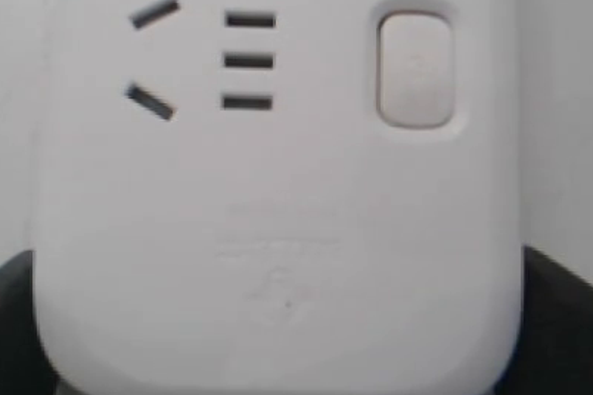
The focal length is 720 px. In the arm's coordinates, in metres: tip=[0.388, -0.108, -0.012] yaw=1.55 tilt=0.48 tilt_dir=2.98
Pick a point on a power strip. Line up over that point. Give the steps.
Power strip: pixel (273, 199)
Where the gripper would land: (280, 330)
Offset right in the picture ≈ -0.002 m
Offset up in the picture ≈ 0.021 m
Picture right, in the arm's axes = (cos(yaw), sin(yaw)) = (cos(1.55), sin(1.55)) = (0.021, 1.000)
Picture up, in the arm's axes = (-sin(yaw), cos(yaw)) = (-1.000, 0.021)
Move = offset right * picture right + offset up * picture up = -0.002 * (0.021, 1.000) + 0.021 * (-1.000, 0.021) = (-0.021, -0.002) m
Goal = tip + move = (0.388, -0.108) + (-0.021, -0.002) = (0.367, -0.110) m
Length of the move = sqrt((-0.021)^2 + (-0.002)^2) = 0.021 m
Lined up before moving (within 0.02 m)? 0.021 >= 0.02, so no
